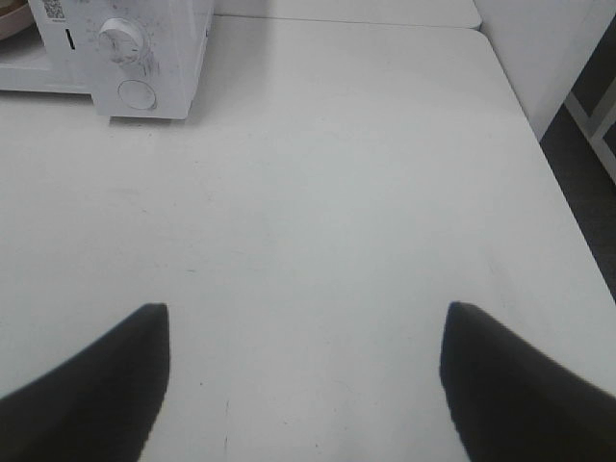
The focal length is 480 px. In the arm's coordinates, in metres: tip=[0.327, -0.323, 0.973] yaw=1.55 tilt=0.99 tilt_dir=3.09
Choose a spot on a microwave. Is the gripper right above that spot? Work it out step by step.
Microwave: pixel (131, 53)
Spot straight below the gripper: below the picture
Offset right in the picture ≈ -0.142 m
Offset up in the picture ≈ 0.319 m
Picture right, in the arm's axes = (cos(yaw), sin(yaw)) = (cos(1.55), sin(1.55)) = (0.021, 1.000)
Picture up, in the arm's axes = (-sin(yaw), cos(yaw)) = (-1.000, 0.021)
Move = offset right · picture right + offset up · picture up = -0.142 · (0.021, 1.000) + 0.319 · (-1.000, 0.021) = (-0.322, -0.135) m
Target = tip + move = (0.327, -0.323) + (-0.322, -0.135) = (0.005, -0.458) m
Length of the move = √((-0.322)² + (-0.135)²) = 0.349 m
Lined up (within 0.02 m)? 0.349 ≥ 0.02, so no
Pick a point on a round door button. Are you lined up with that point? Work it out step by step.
Round door button: pixel (138, 95)
Spot straight below the gripper: below the picture
Offset right in the picture ≈ -0.150 m
Offset up in the picture ≈ 0.332 m
Picture right, in the arm's axes = (cos(yaw), sin(yaw)) = (cos(1.55), sin(1.55)) = (0.021, 1.000)
Picture up, in the arm's axes = (-sin(yaw), cos(yaw)) = (-1.000, 0.021)
Move = offset right · picture right + offset up · picture up = -0.150 · (0.021, 1.000) + 0.332 · (-1.000, 0.021) = (-0.335, -0.143) m
Target = tip + move = (0.327, -0.323) + (-0.335, -0.143) = (-0.008, -0.466) m
Length of the move = √((-0.335)² + (-0.143)²) = 0.364 m
Lined up (within 0.02 m)? 0.364 ≥ 0.02, so no
